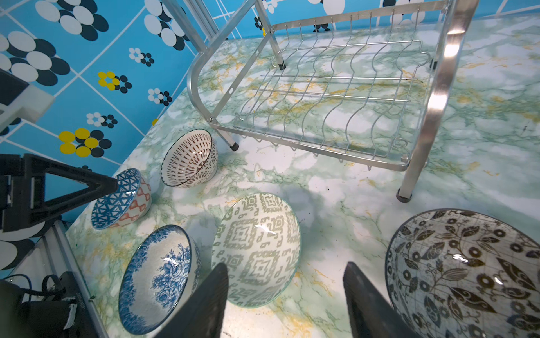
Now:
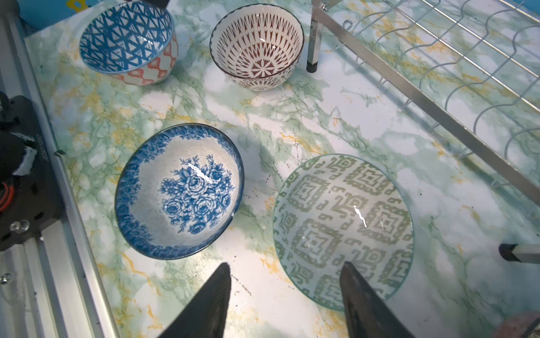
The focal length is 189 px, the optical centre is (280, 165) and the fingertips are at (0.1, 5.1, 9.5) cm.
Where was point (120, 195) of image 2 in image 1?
[122, 301]
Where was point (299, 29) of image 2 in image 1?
[207, 135]
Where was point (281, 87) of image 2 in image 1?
[219, 171]
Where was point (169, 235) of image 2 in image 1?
[160, 316]
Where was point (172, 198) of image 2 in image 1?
[162, 289]
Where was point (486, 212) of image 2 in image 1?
[377, 175]
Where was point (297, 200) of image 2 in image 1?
[239, 243]
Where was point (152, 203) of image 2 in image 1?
[147, 299]
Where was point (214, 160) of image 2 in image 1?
[183, 246]
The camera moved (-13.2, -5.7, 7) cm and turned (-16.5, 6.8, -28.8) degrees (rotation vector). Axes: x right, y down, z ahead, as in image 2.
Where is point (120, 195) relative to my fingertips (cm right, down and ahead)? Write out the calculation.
Same point in image 1: (122, 301)
Lens distortion: small
With the camera's turn undone = (122, 301) rotated by (16.5, -6.8, 28.8) degrees = (62, 149)
Shift in x = 62 - 120 = -58 px
Pixels from centre = 62 - 280 = -218 px
Depth = (focal length * move right - pixels from centre * move ahead) / shift = (189 * (-13.2) - (-218) * 7) / (-58) = (-2494.8 - (-1526)) / (-58) = -968.8 / (-58) = 16.7 cm
Right of the camera = (x - centre x) * depth / focal length = (120 - 280) * 16.7 / 189 = -14.1 cm
Down from the camera = (y - centre y) * depth / focal length = (195 - 165) * 16.7 / 189 = 2.7 cm
Offset = (right, down, depth) - fingertips = (-14.1, 2.7, 16.7) - (0.1, 5.1, 9.5) = (-14.2, -2.4, 7.2) cm
Between the fingers? no
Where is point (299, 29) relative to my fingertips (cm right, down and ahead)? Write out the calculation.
Same point in image 1: (207, 135)
Lens distortion: small
With the camera's turn undone = (207, 135) rotated by (16.5, -6.8, 28.8) degrees = (213, 28)
Shift in x = 213 - 299 = -86 px
Pixels from centre = 213 - 280 = -67 px
Depth = (focal length * move right - pixels from centre * move ahead) / shift = (189 * (-13.2) - (-67) * 7) / (-86) = (-2494.8 - (-469)) / (-86) = -2025.8 / (-86) = 23.6 cm
Right of the camera ≈ 2.3 cm
Down from the camera ≈ -15.9 cm
Offset = (right, down, depth) - fingertips = (2.3, -15.9, 23.6) - (0.1, 5.1, 9.5) = (2.2, -21.0, 14.1) cm
Between the fingers? no
